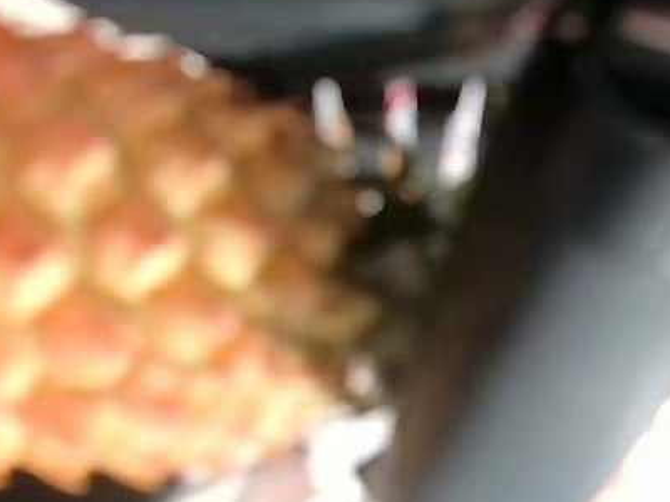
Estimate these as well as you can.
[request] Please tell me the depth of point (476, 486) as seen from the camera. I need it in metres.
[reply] 0.071 m
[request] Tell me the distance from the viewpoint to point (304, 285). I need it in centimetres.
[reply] 8.5 cm
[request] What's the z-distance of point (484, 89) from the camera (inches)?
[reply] 5.1 in
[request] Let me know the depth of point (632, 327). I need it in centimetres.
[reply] 5.1 cm
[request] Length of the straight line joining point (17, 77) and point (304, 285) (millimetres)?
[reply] 54 mm
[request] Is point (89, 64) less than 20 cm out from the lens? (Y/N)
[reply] Y
